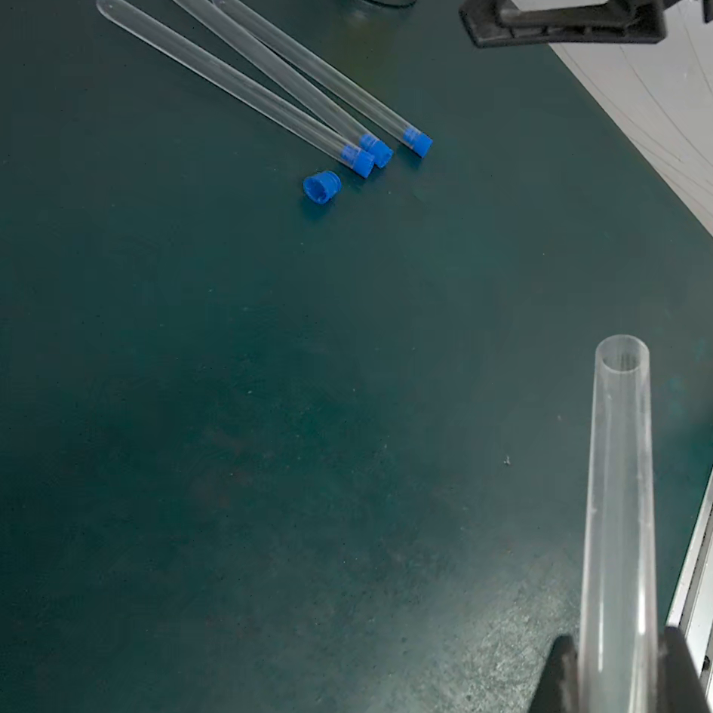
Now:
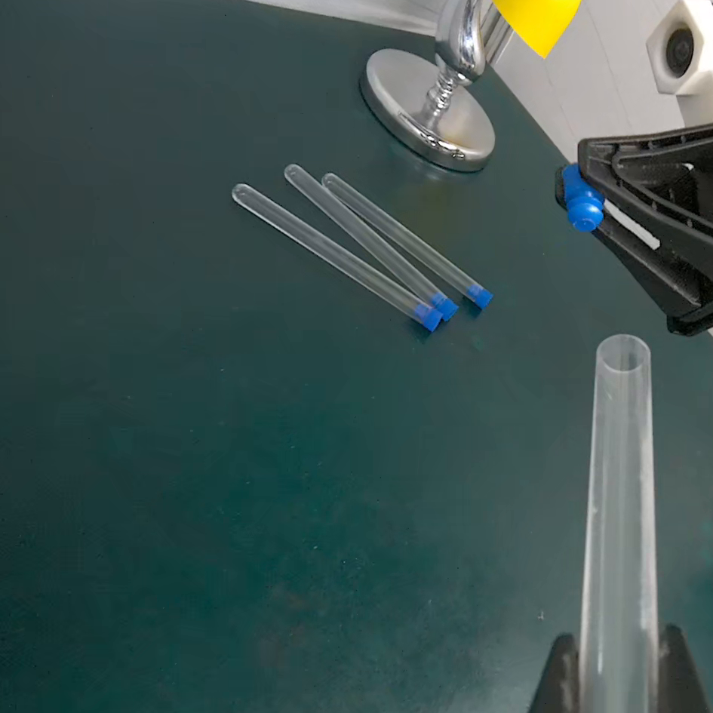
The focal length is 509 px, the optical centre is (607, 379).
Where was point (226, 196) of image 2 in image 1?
[90, 7]
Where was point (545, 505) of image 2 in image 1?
[505, 357]
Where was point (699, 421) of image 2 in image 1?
[668, 283]
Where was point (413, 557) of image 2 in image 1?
[363, 403]
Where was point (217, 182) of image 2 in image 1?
out of view
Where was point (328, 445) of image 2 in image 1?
[253, 290]
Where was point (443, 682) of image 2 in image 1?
[405, 520]
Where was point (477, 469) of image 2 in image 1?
[428, 320]
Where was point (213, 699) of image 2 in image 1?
[150, 534]
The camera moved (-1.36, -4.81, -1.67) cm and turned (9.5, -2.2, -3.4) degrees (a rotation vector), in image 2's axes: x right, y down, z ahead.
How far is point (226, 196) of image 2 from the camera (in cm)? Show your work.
Match in image 1: (90, 7)
Lens distortion: small, but non-square pixels can throw off triangulation
Depth ≈ 36.0 cm
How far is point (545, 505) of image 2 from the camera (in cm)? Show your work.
Match in image 1: (505, 357)
Lens distortion: small, but non-square pixels can throw off triangulation
Depth ≈ 39.7 cm
